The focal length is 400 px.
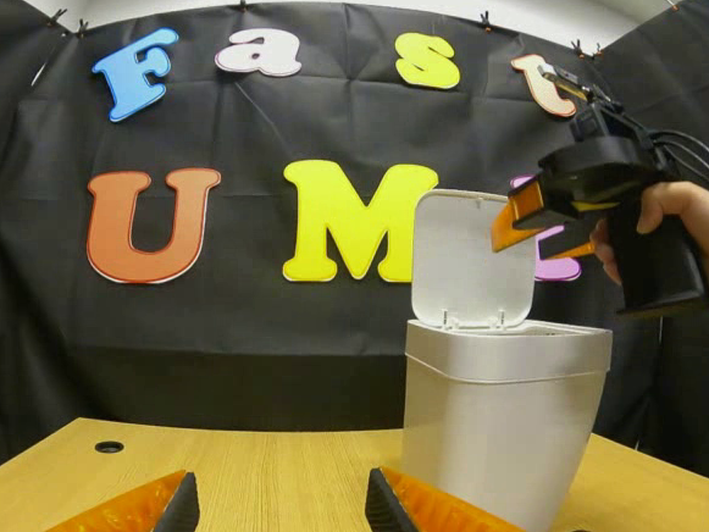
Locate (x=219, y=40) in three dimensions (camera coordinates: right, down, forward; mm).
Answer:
(-297, -656, 783)

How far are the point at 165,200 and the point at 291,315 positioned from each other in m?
0.354

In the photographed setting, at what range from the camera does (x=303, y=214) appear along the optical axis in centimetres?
73.7

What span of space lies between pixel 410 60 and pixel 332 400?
0.935 meters

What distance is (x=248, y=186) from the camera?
738 millimetres

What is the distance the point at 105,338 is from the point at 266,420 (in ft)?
1.142

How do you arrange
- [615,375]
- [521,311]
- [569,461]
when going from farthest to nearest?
[615,375] > [521,311] > [569,461]

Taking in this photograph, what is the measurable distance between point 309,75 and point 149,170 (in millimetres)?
444

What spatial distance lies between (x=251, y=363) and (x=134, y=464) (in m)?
0.286

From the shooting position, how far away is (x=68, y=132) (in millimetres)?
627

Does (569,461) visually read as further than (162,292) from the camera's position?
No

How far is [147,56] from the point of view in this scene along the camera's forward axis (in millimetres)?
716

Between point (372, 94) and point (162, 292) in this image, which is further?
point (372, 94)

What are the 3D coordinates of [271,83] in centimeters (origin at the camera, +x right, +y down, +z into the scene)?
(-16.6, -47.9, 78.9)

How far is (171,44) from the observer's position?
0.743m

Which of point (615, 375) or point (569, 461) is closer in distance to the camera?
point (569, 461)

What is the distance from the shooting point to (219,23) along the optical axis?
79.4 centimetres

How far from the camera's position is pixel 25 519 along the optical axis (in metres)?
0.211

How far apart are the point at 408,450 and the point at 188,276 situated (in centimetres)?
50.9

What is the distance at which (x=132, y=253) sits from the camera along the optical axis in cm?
64.4

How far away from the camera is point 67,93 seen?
0.631 meters

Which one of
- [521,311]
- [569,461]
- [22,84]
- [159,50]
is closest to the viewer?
[569,461]

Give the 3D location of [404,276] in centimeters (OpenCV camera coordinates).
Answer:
(9.7, 2.1, 74.9)
